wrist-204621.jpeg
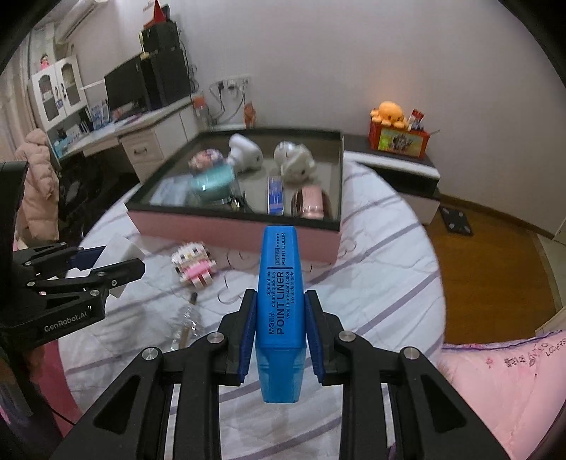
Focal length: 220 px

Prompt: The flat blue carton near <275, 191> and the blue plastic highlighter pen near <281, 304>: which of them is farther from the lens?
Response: The flat blue carton

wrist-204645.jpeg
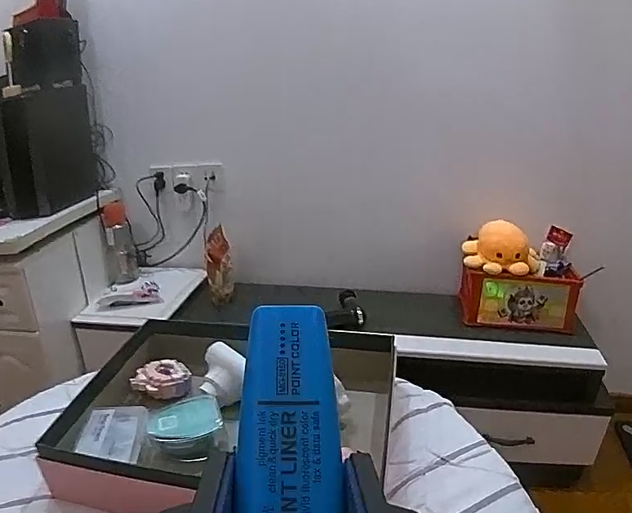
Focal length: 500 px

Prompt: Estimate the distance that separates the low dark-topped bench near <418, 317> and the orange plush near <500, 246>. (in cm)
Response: 30.5 cm

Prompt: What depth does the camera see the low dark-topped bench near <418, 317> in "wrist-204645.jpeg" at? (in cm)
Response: 138.3 cm

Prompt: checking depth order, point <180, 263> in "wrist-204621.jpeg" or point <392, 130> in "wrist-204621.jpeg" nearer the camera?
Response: Point <180, 263> in "wrist-204621.jpeg"

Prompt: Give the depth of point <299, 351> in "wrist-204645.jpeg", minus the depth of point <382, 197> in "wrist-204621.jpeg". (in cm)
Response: -16.8 cm

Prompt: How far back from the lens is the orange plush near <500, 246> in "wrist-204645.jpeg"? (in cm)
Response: 126.9 cm

